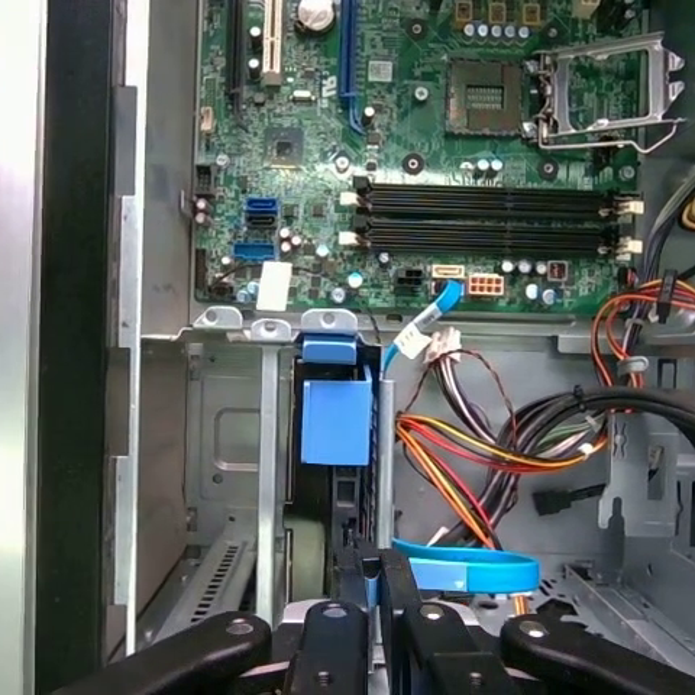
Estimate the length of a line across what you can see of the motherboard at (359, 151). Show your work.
True size ≈ 24.4 cm
Edges: (197, 148), (637, 158)
Apparent size = √((637 - 197)² + (158 - 148)²) = 440 px
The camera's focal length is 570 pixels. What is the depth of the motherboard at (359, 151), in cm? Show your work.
Distance from the camera = focal length × true size / apparent size = 570 × 24.4 / 440 = 31.6 cm
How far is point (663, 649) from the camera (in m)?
0.24
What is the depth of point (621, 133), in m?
0.30
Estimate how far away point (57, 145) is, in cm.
16.0
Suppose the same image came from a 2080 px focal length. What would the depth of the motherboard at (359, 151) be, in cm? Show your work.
Distance from the camera = focal length × true size / apparent size = 2080 × 24.4 / 440 = 115.3 cm
